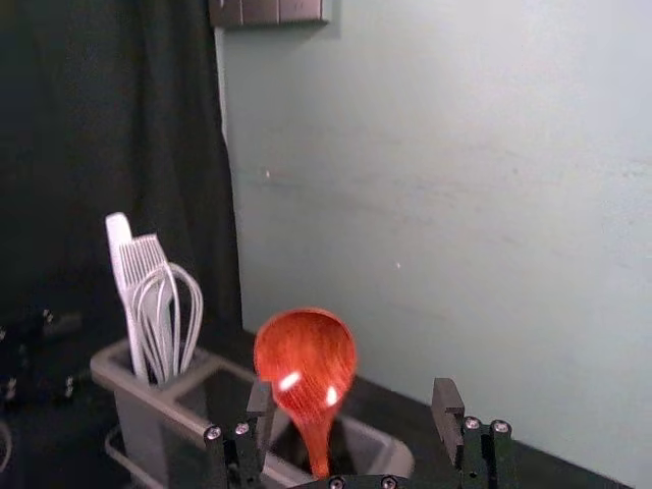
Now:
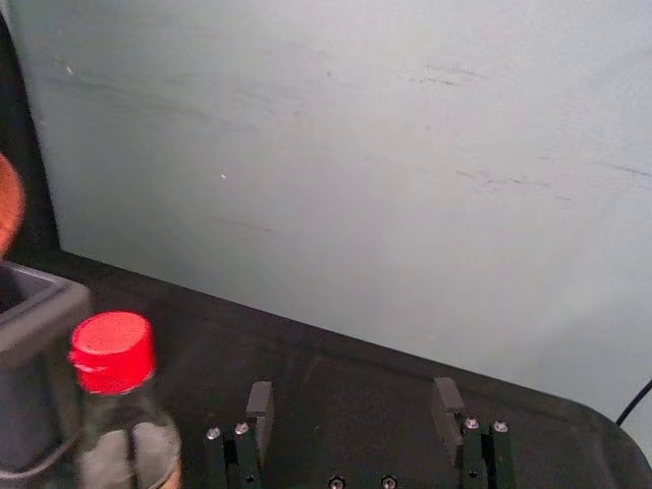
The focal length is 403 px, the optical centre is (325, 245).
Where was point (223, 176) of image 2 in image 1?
[399, 264]
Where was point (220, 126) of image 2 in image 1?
[399, 219]
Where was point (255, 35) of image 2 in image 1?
[439, 139]
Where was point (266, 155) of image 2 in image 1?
[444, 246]
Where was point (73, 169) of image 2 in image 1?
[262, 253]
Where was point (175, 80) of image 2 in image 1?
[360, 180]
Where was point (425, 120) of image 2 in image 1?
[629, 214]
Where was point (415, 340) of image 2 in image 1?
[615, 451]
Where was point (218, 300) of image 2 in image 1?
[427, 404]
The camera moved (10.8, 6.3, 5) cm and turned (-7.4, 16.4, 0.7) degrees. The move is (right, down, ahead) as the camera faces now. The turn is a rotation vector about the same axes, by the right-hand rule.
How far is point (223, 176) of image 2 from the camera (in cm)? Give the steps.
Same point in image 1: (399, 264)
Lens distortion: small
Corrected for the turn = (399, 264) rotated by (7.4, -16.4, -0.7) degrees = (282, 211)
Shift in x = 282 - 223 = 59 px
Pixels from centre = 282 - 325 = -43 px
Depth = (focal length × move right - pixels from centre × move ahead) / shift = (403 × 10.8 - (-43) × 5) / 59 = (4352.4 - (-215)) / 59 = 4567.4 / 59 = 77.4 cm
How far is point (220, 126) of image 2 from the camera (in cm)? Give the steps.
Same point in image 1: (399, 219)
Lens distortion: small
Corrected for the turn = (399, 219) rotated by (7.4, -16.4, -0.7) degrees = (282, 166)
Shift in x = 282 - 220 = 62 px
Pixels from centre = 282 - 325 = -43 px
Depth = (focal length × move right - pixels from centre × move ahead) / shift = (403 × 10.8 - (-43) × 5) / 62 = (4352.4 - (-215)) / 62 = 4567.4 / 62 = 73.7 cm
